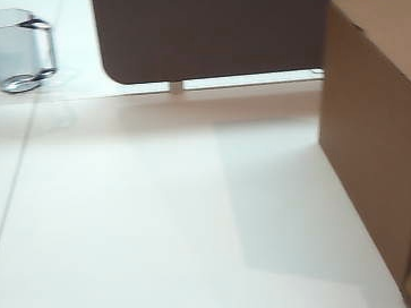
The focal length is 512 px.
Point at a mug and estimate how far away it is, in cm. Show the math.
Pixel: (17, 51)
Edges: (5, 9), (35, 88)
Apparent span = sqrt((35 - 5)**2 + (88 - 9)**2) = 85 px
Physical span ~ 12.2 cm
Depth = focal length * physical span / apparent span = 512 * 12.2 / 85 = 73.5 cm
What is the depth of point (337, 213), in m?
0.526
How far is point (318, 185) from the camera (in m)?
0.563
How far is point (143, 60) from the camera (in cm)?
70.7
